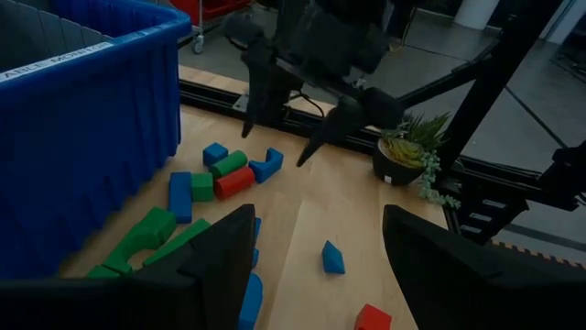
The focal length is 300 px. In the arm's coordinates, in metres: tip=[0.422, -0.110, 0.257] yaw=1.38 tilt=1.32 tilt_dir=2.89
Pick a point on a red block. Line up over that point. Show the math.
Red block: at (236, 181)
Spot straight below the gripper: below the picture
Offset right in the picture ≈ -0.054 m
Offset up in the picture ≈ 0.276 m
Picture right, in the arm's axes = (cos(yaw), sin(yaw)) = (cos(1.38), sin(1.38)) = (0.190, 0.982)
Picture up, in the arm's axes = (-sin(yaw), cos(yaw)) = (-0.982, 0.190)
Move = offset right · picture right + offset up · picture up = -0.054 · (0.190, 0.982) + 0.276 · (-0.982, 0.190) = (-0.281, -0.001) m
Goal = tip + move = (0.422, -0.110) + (-0.281, -0.001) = (0.141, -0.111) m
Length of the move = √((-0.281)² + (-0.001)²) = 0.281 m
Already lined up (within 0.02 m)? 0.281 ≥ 0.02, so no
